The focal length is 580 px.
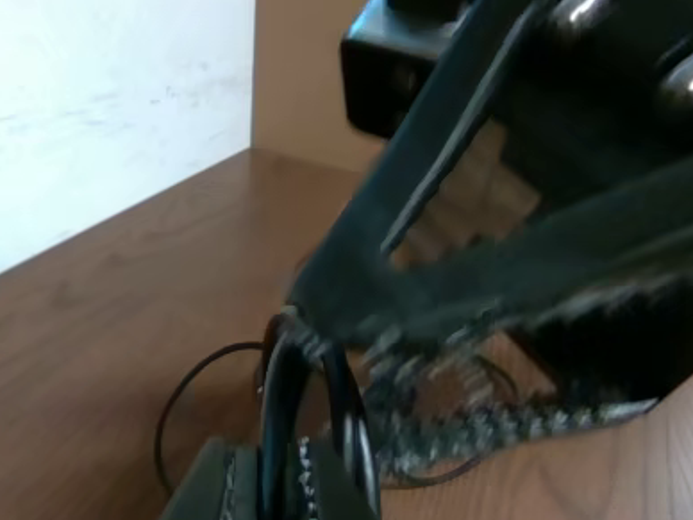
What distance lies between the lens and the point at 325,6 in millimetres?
880

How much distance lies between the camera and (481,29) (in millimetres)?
94

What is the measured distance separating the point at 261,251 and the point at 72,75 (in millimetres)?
286

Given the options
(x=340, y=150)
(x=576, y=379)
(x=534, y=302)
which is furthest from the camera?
(x=340, y=150)

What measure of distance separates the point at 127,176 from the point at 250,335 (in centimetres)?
32.0

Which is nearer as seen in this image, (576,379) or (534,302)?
(534,302)

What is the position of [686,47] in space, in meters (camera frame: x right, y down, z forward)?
(0.045, -0.028, 0.084)

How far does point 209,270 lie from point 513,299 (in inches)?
22.99

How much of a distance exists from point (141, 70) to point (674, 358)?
2.261 feet

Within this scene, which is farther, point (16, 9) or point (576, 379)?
point (16, 9)

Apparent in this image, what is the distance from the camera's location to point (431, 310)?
80mm

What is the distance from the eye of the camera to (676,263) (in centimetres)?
7.5

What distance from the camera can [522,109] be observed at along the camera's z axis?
0.320ft

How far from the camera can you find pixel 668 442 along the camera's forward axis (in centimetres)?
49.9

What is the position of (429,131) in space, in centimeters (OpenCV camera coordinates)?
(1.2, -2.0, 9.1)

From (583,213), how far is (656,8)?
0.106 ft

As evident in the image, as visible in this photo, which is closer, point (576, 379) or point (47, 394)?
point (576, 379)

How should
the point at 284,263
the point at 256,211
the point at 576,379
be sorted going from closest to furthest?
the point at 576,379
the point at 284,263
the point at 256,211

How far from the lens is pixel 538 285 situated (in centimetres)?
7.7

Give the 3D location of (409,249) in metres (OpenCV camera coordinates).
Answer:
(0.009, -0.002, 0.088)

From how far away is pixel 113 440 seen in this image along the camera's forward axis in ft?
1.30

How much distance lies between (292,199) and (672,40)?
77.8cm

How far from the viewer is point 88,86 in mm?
614
